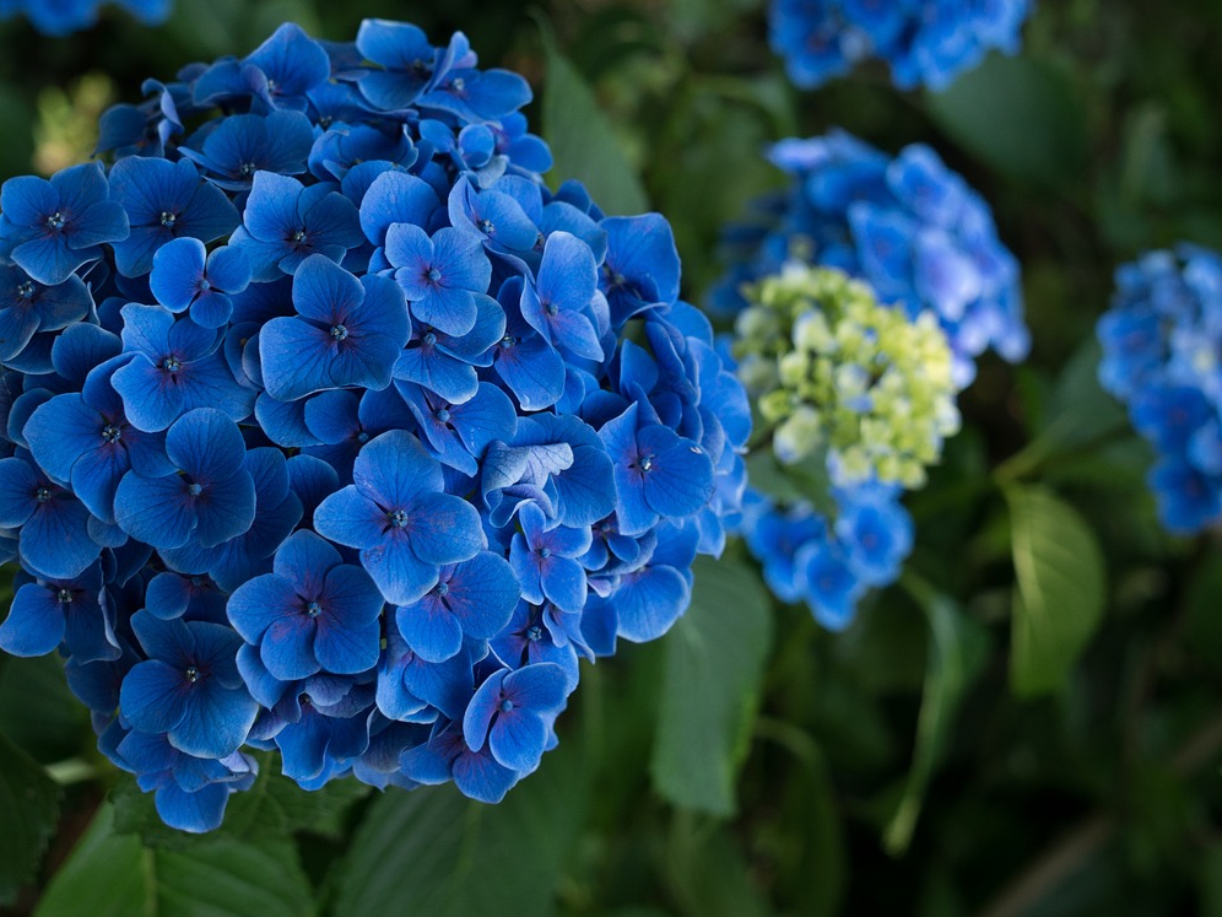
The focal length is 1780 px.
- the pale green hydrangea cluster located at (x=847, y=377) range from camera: 45.6 cm
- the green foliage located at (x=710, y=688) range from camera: 47.8 cm
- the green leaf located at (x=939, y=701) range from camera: 57.1 cm
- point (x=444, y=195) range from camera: 38.4 cm
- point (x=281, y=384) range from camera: 35.5 cm
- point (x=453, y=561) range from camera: 35.2 cm
